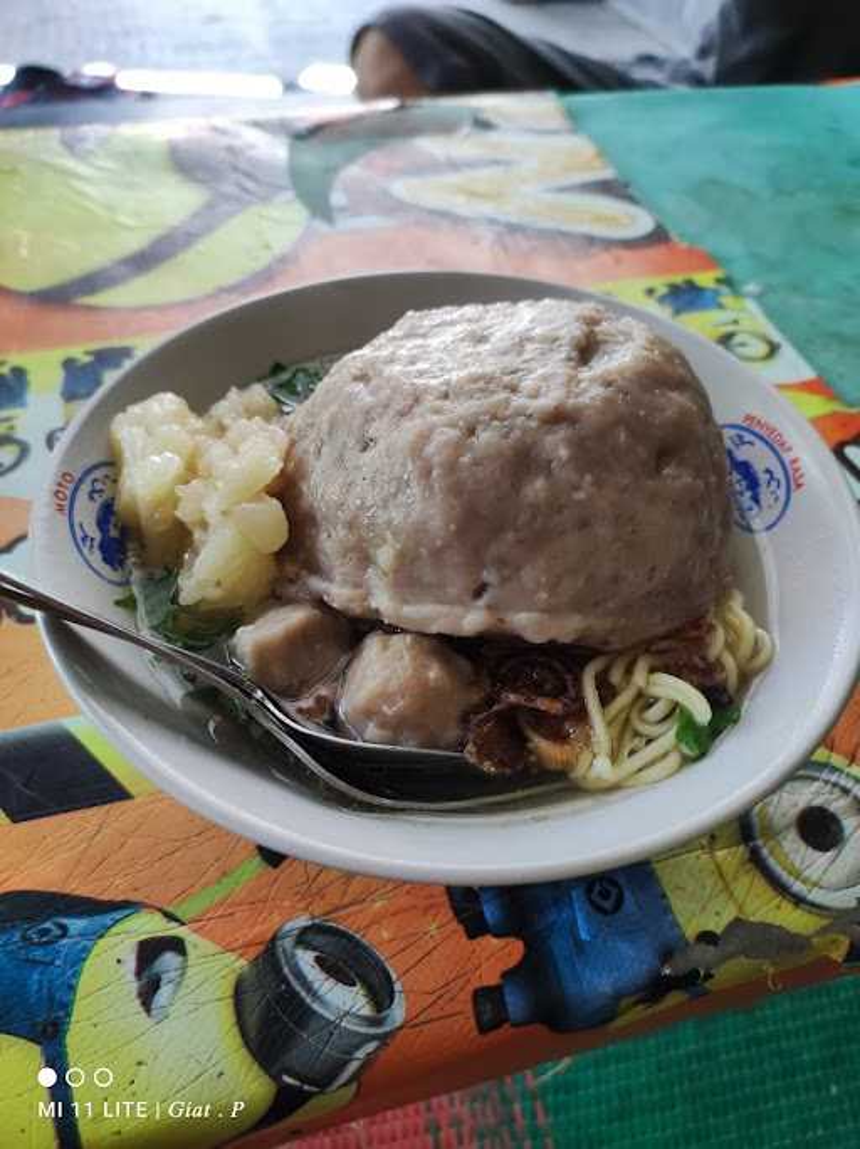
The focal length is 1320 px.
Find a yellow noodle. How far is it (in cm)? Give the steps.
Position in the image: (659, 703)
Edges: (571, 778), (753, 620)
Span in the image = sqrt((753 - 571)^2 + (778 - 620)^2) = 241 px
Physical span: about 5.4 cm
Distance from the camera = focal length * physical span / span in the image = 1320 * 5.4 / 241 = 29.6 cm
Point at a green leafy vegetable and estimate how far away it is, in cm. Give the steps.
Position in the image: (177, 615)
Edges: (135, 588), (222, 639)
Span in the image = sqrt((222 - 135)^2 + (639 - 588)^2) = 101 px
Physical span: about 2.3 cm
Distance from the camera = focal length * physical span / span in the image = 1320 * 2.3 / 101 = 30.1 cm
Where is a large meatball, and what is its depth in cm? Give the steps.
Position in the image: (509, 477)
Edges: (288, 471), (724, 487)
Span in the image = sqrt((724 - 288)^2 + (487 - 471)^2) = 436 px
Physical span: about 9.5 cm
Distance from the camera = focal length * physical span / span in the image = 1320 * 9.5 / 436 = 28.8 cm
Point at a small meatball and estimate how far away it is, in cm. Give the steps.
Position in the image: (409, 692)
Edges: (343, 684), (479, 699)
Span in the image = sqrt((479 - 343)^2 + (699 - 684)^2) = 137 px
Physical span: about 2.9 cm
Distance from the camera = focal length * physical span / span in the image = 1320 * 2.9 / 137 = 27.9 cm
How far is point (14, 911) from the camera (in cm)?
26.7
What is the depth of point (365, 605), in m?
0.296
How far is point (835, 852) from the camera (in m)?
0.283
